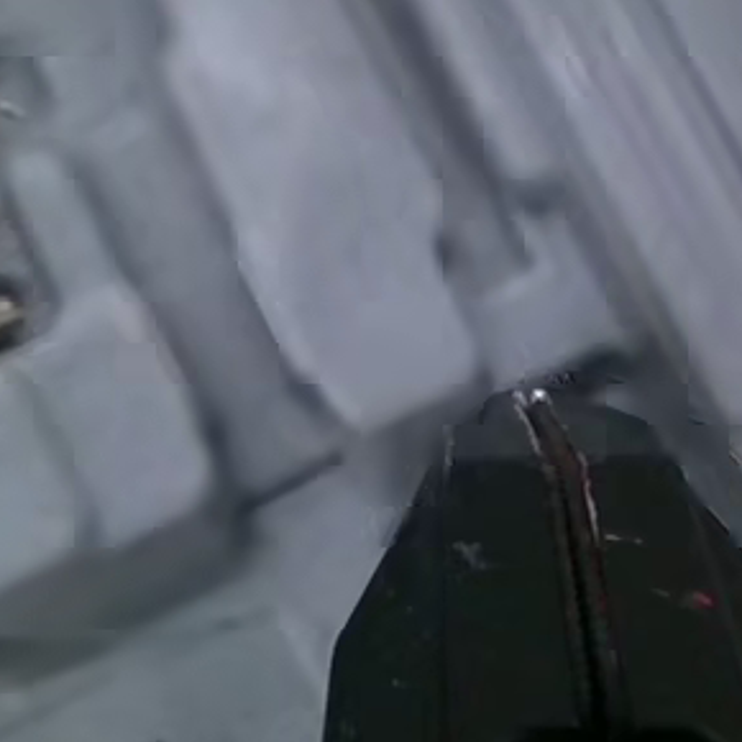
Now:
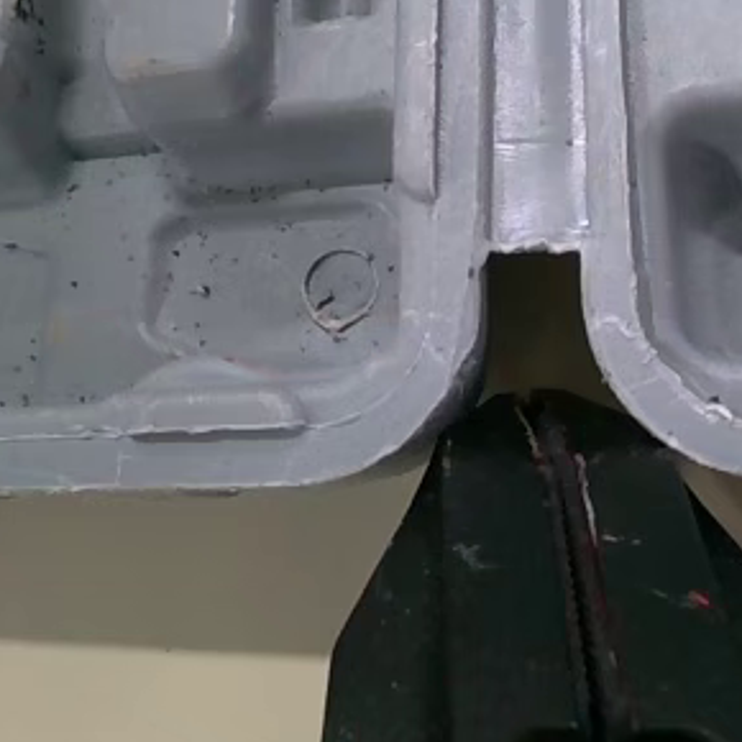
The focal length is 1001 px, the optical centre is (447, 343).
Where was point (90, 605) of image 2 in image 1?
out of view
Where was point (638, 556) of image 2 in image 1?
on the gripper
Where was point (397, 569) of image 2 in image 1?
on the gripper
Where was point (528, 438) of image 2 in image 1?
on the gripper
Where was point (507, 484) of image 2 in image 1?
on the gripper
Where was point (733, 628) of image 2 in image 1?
on the gripper
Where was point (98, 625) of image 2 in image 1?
out of view
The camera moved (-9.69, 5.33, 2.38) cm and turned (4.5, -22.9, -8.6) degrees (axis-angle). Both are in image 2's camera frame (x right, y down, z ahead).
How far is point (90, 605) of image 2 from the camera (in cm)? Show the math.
Match in image 1: out of view, so can't triangulate
Depth: about 10.6 cm
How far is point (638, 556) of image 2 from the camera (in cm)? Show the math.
Match in image 1: it moves with the camera, so can't triangulate
Depth: about 6.8 cm
